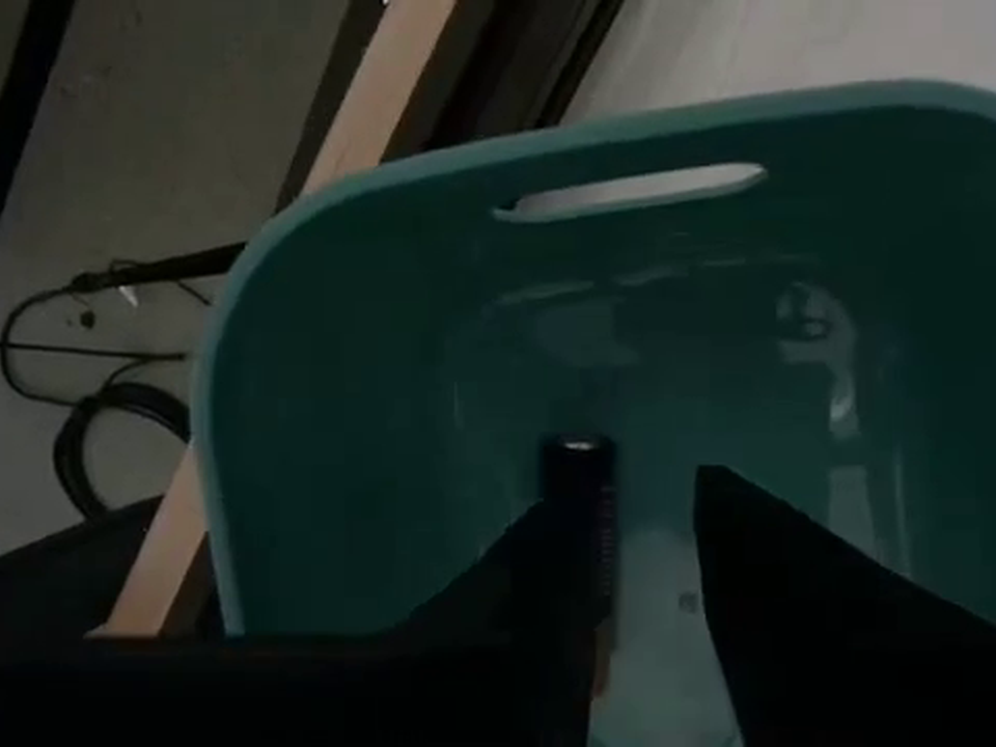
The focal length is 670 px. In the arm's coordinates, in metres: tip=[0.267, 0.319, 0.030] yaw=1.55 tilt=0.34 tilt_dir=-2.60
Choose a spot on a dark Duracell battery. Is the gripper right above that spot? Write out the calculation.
Dark Duracell battery: at (573, 455)
Going straight down, the gripper lands at: (652, 477)
Offset right in the picture ≈ -0.014 m
Offset up in the picture ≈ 0.005 m
Picture right, in the arm's axes = (cos(yaw), sin(yaw)) = (cos(1.55), sin(1.55)) = (0.021, 1.000)
Picture up, in the arm's axes = (-sin(yaw), cos(yaw)) = (-1.000, 0.021)
Move = offset right · picture right + offset up · picture up = -0.014 · (0.021, 1.000) + 0.005 · (-1.000, 0.021) = (-0.005, -0.014) m
Goal = tip + move = (0.267, 0.319) + (-0.005, -0.014) = (0.262, 0.305) m
Distance to move = √((-0.005)² + (-0.014)²) = 0.015 m
Lined up (within 0.02 m)? 0.015 < 0.02, so yes
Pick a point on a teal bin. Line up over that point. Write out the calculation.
Teal bin: at (810, 324)
Going straight down, the gripper lands at: (652, 477)
Offset right in the picture ≈ 0.026 m
Offset up in the picture ≈ 0.028 m
Picture right, in the arm's axes = (cos(yaw), sin(yaw)) = (cos(1.55), sin(1.55)) = (0.021, 1.000)
Picture up, in the arm's axes = (-sin(yaw), cos(yaw)) = (-1.000, 0.021)
Move = offset right · picture right + offset up · picture up = 0.026 · (0.021, 1.000) + 0.028 · (-1.000, 0.021) = (-0.027, 0.027) m
Goal = tip + move = (0.267, 0.319) + (-0.027, 0.027) = (0.240, 0.346) m
Distance to move = √((-0.027)² + 0.027²) = 0.038 m
Lined up before moving (within 0.02 m)? 0.038 ≥ 0.02, so no
